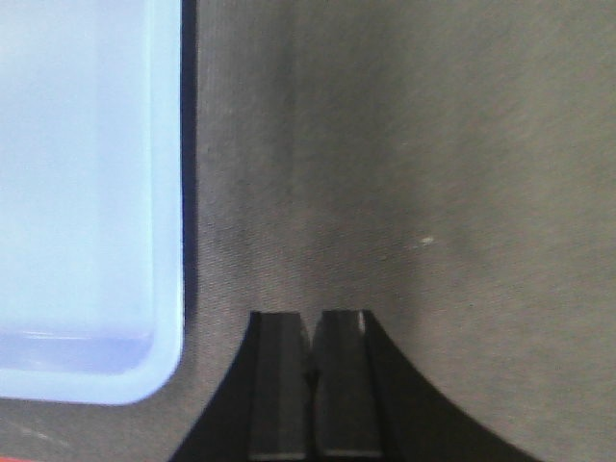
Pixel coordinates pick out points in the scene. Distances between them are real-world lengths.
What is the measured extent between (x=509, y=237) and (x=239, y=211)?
0.132m

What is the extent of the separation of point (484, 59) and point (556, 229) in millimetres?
88

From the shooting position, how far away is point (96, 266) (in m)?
0.252

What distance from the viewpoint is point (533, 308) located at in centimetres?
22.7

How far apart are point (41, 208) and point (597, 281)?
0.275m

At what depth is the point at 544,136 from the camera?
0.742 feet

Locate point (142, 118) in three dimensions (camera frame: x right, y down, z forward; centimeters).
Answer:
(-8.2, -4.8, 24.0)

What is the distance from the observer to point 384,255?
0.783 feet

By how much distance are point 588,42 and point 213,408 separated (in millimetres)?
232

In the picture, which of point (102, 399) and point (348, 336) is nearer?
point (348, 336)

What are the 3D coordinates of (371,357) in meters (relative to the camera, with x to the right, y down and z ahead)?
(0.012, 0.027, 0.091)

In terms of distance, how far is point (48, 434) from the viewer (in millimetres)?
251

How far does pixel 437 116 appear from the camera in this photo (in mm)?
235

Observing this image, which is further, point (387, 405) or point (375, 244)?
point (375, 244)

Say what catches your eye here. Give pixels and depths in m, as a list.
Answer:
- blue tray [88,192]: 0.248 m

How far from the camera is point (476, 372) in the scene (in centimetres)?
23.0

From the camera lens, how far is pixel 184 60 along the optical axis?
0.766 feet

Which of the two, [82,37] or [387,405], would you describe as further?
[82,37]
